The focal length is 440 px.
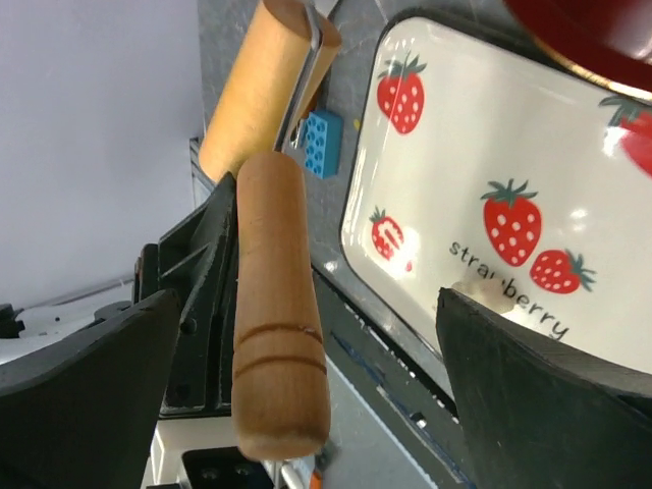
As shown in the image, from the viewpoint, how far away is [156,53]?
0.692 meters

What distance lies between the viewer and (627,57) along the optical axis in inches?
9.08

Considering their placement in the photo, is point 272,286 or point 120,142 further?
point 120,142

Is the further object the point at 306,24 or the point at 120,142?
the point at 120,142

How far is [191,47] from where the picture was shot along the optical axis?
2.355 feet

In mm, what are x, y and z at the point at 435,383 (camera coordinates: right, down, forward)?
(113, 144, 458)

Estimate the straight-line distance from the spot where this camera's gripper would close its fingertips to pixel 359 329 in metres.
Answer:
0.406

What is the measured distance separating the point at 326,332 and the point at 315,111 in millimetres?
300

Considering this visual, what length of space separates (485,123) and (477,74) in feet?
0.111

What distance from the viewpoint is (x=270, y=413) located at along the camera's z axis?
116 mm

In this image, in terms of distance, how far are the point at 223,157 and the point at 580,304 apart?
0.251 m

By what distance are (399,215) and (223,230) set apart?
0.759 ft

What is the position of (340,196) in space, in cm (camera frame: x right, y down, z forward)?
(1.6, -5.4, 48.9)

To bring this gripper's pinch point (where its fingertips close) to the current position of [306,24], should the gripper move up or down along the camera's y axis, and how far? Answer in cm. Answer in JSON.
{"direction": "up", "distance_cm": 10.9}

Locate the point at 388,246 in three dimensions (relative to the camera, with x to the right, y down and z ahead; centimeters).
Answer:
(6.2, 0.2, 44.3)

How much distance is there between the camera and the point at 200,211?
0.793 feet

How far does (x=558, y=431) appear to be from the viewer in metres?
0.076

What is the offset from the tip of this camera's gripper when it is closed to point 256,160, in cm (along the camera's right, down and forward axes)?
(-2.2, -5.2, 3.0)

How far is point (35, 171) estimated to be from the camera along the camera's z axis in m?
0.682

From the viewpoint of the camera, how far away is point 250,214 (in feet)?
0.541

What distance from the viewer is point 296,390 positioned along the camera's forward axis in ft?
0.392

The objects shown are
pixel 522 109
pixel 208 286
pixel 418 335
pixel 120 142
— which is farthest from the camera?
pixel 120 142

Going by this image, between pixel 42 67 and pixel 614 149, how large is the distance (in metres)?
0.700

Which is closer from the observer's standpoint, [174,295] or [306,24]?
[174,295]

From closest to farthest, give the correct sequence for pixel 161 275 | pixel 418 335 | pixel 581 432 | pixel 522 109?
1. pixel 581 432
2. pixel 161 275
3. pixel 522 109
4. pixel 418 335

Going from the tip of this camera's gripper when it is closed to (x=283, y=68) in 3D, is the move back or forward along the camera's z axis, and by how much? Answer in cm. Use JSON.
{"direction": "forward", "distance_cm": 3.6}

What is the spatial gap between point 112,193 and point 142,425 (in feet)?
2.505
